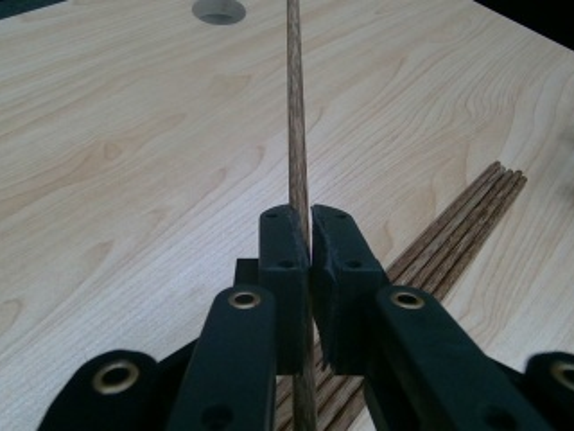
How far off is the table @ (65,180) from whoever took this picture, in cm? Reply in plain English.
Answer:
The camera sees the table @ (65,180) at a depth of 23 cm.
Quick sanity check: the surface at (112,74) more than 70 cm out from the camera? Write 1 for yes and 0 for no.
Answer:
0
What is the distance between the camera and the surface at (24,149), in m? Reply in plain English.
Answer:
The camera is separated from the surface at (24,149) by 0.23 m.
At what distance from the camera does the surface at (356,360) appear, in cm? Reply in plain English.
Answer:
Seen from the camera, the surface at (356,360) lies at a depth of 8 cm.
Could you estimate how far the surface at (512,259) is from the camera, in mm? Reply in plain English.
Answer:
In camera coordinates, the surface at (512,259) has a depth of 245 mm.
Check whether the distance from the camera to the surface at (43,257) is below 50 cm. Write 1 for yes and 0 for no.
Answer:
1
